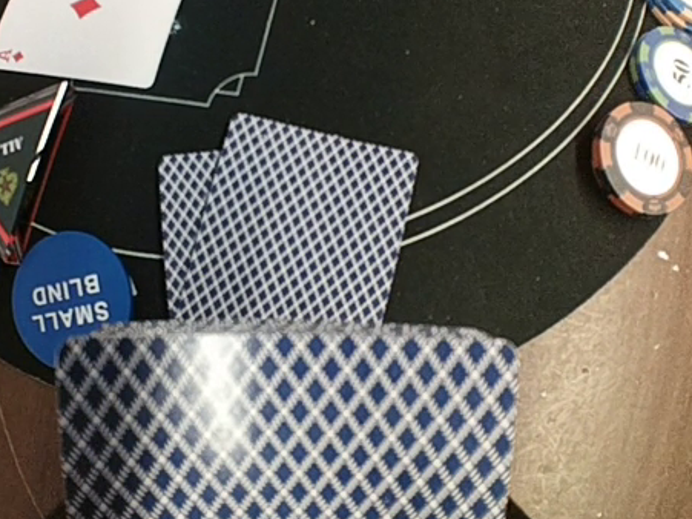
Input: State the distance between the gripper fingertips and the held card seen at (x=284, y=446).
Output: 49 millimetres.
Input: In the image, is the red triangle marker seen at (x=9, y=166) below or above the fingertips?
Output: Above.
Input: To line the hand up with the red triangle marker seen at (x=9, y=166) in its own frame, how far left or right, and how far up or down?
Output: Left 105 millimetres, up 28 millimetres.
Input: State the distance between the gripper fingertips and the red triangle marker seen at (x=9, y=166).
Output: 149 millimetres.
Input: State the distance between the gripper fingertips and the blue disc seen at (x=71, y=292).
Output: 106 millimetres.
